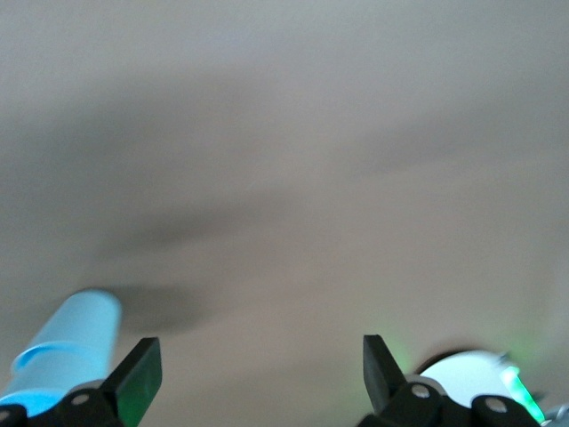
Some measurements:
what is distance of the spot at [205, 130] to the camera
1. 0.304 m
2. 0.542 m
1
what is distance of the spot at [363, 84] to the camera
1. 0.301 m
2. 0.476 m
1
what is distance of the spot at [144, 181] to the camera
1. 0.666 m
2. 0.320 m
2
what is distance of the spot at [543, 278] to the camera
1. 0.226 m
2. 0.452 m
2
what is distance of the spot at [452, 358] to the camera
1. 1.267 m
2. 0.511 m
3. 0.805 m
4. 1.995 m
2
